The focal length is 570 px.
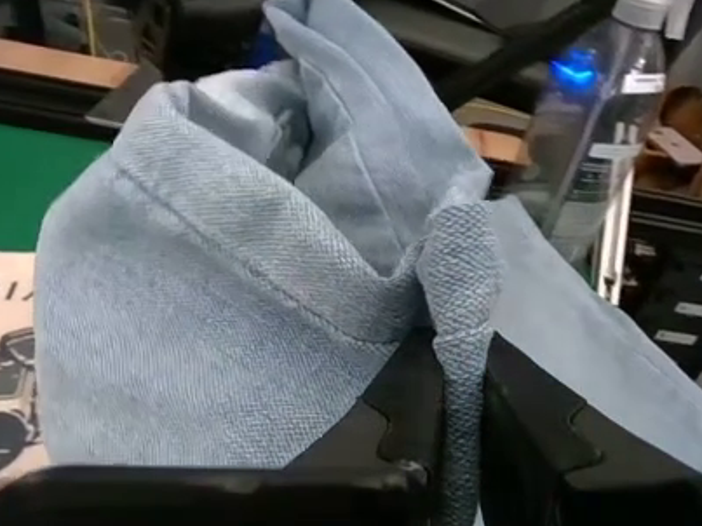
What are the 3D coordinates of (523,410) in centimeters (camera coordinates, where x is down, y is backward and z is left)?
(1.8, -6.9, -2.2)

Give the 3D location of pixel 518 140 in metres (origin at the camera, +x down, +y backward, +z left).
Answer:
(-0.140, -0.629, -0.191)

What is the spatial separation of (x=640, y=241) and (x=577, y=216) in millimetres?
144

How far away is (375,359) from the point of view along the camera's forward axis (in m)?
0.113

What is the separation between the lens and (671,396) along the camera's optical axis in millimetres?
324

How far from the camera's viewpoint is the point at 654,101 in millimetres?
387

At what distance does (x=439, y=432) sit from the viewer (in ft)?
0.231

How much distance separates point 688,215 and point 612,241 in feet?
0.512

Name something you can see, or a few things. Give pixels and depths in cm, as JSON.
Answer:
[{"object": "blue garment", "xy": [462, 310], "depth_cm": 9.0}]

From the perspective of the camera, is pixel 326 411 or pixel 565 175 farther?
pixel 565 175

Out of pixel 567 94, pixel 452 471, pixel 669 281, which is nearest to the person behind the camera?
pixel 452 471

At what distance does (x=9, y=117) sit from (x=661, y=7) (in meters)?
0.513

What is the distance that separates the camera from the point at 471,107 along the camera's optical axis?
652mm

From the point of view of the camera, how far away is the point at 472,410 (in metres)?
0.085

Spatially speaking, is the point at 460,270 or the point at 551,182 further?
the point at 551,182

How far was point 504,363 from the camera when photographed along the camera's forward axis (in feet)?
0.280

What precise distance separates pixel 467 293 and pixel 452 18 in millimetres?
758

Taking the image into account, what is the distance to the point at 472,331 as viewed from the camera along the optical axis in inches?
3.50
